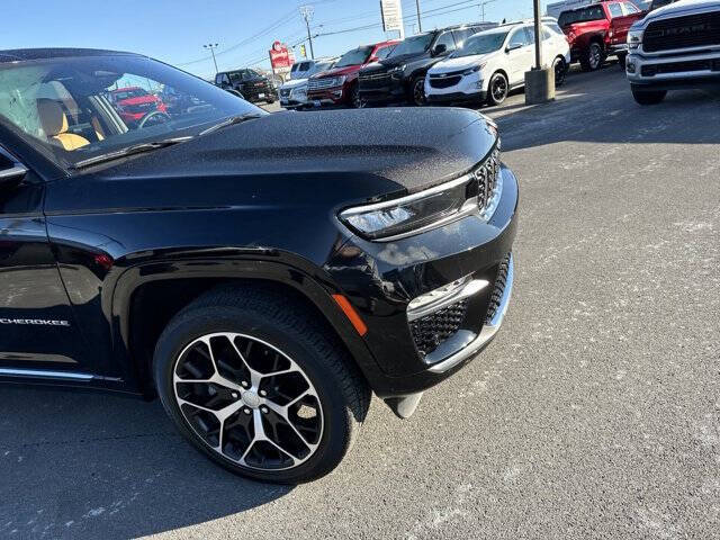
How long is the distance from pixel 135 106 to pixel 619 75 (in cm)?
1513

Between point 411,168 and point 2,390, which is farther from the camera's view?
point 2,390

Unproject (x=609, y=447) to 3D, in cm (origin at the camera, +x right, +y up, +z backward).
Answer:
(105, -74, -242)

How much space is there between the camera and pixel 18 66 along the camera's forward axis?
2.89m

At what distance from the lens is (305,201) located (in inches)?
81.3

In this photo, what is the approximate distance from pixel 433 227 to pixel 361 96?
13.5 meters

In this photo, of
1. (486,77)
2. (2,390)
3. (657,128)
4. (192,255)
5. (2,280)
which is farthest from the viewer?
(486,77)

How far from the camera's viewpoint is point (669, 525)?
6.64 ft

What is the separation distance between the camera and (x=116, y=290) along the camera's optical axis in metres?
2.31

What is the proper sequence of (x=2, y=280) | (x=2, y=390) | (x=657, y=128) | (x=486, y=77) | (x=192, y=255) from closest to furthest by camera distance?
(x=192, y=255), (x=2, y=280), (x=2, y=390), (x=657, y=128), (x=486, y=77)

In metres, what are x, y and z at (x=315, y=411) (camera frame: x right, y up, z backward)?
(-0.18, -0.57, -2.33)

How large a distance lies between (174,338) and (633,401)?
2065 millimetres

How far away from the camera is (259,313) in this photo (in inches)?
85.7

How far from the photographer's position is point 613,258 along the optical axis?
4180 millimetres

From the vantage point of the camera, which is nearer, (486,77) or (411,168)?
(411,168)

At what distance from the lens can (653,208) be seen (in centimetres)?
499

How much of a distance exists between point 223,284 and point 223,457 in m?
0.80

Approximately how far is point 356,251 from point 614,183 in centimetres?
466

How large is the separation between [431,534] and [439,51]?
14.3m

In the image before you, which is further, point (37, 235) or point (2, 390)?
point (2, 390)

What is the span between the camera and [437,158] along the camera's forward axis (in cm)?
229

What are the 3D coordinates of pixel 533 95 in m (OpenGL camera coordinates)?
(3.70, 3.72, -12.27)

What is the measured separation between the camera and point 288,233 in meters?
2.05
